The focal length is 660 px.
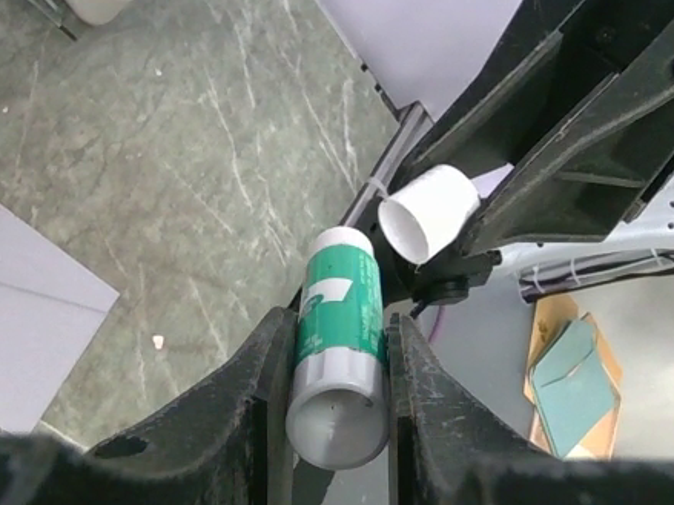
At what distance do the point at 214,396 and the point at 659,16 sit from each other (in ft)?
0.605

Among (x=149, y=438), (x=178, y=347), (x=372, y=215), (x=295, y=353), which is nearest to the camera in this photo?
(x=149, y=438)

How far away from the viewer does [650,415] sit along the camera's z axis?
1.290m

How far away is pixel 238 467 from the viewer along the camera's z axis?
2.71 inches

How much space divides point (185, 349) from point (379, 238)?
0.221 metres

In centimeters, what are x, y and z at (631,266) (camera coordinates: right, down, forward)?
(37.5, 1.8, 81.9)

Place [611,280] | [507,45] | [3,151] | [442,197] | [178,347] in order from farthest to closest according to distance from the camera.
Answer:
1. [611,280]
2. [178,347]
3. [3,151]
4. [507,45]
5. [442,197]

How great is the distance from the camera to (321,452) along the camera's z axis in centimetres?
7.7

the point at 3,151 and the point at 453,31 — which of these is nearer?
the point at 3,151

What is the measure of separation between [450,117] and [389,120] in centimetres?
60.5

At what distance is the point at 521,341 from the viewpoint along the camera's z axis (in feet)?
2.844

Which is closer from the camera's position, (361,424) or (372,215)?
(361,424)

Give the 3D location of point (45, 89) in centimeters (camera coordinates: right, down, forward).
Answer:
(-19.9, -11.2, 46.4)

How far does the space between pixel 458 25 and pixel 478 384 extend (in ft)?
1.362

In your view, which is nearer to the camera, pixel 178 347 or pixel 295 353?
pixel 295 353

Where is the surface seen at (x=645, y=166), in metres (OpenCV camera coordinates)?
(0.100, -0.028, 0.209)

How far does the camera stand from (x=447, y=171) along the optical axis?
0.174 metres

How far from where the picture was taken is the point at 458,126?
0.611ft

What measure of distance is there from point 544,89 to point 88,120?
0.365 metres

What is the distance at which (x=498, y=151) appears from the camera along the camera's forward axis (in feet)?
0.711

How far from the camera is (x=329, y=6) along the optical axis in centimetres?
79.7

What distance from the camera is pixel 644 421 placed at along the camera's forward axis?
1308 millimetres

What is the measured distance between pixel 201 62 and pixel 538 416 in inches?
23.34
